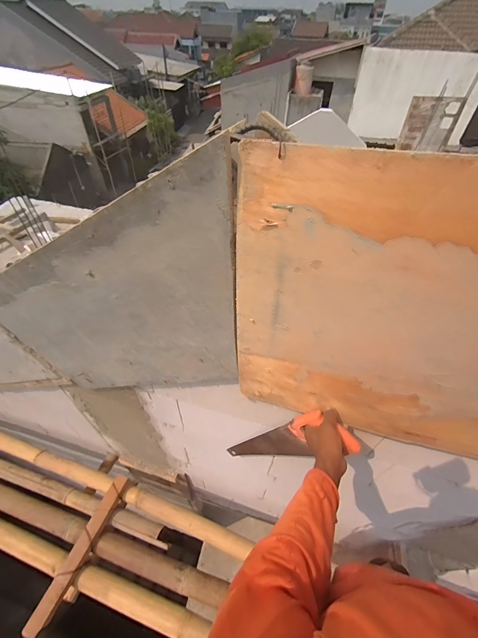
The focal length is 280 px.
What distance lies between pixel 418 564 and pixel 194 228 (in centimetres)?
145.6

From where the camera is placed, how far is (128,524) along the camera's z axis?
1135 millimetres

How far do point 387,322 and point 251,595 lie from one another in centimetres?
36.4

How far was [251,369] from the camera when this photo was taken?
564 mm

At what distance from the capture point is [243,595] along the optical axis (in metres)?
0.301

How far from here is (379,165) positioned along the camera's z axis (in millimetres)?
285

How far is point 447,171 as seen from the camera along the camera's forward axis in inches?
10.66

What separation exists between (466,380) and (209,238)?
0.442 metres

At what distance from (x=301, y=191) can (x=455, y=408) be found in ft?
1.438

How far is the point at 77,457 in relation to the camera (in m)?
1.817

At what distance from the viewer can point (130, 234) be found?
16.57 inches

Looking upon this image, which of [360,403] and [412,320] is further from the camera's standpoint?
[360,403]

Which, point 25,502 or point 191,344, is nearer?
point 191,344

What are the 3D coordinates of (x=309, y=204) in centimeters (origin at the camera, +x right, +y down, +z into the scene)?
(8.2, -13.4, 32.9)

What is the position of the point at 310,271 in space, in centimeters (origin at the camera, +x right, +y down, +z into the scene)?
(9.7, -6.4, 38.0)

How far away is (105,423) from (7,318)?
0.632 meters

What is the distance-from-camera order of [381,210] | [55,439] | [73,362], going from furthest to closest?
[55,439] → [73,362] → [381,210]

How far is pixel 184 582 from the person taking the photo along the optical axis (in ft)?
3.312

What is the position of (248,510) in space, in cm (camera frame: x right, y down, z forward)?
(5.1, 100.8, 147.6)

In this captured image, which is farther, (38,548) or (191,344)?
(38,548)

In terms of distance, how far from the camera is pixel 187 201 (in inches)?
14.07

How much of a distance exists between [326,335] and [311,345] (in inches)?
1.39

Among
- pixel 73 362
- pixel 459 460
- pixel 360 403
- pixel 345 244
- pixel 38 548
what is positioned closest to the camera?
pixel 345 244
